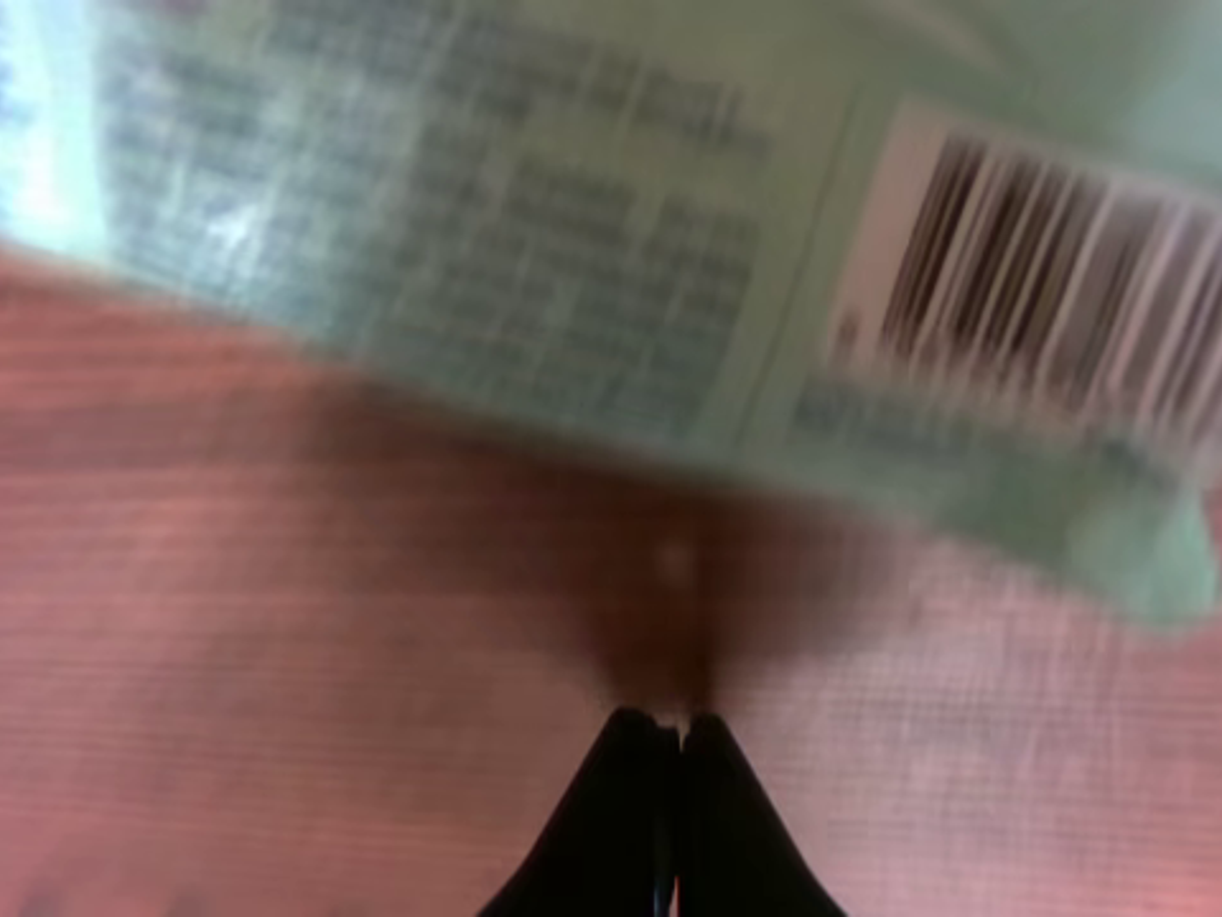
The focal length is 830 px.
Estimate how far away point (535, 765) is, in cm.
10.9
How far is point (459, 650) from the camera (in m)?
0.102
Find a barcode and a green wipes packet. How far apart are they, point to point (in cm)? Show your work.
Barcode: at (1090, 304), depth ≈ 6.8 cm
Green wipes packet: at (910, 255), depth ≈ 6.9 cm
Gap in the image plane ≈ 1.5 cm
Depth gap = 6.9 - 6.8 = 0.1 cm
Distance = sqrt(gap in the image plane^2 + depth gap^2) = sqrt(1.5^2 + 0.1^2) = 1.5 cm
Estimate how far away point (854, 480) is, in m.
0.080
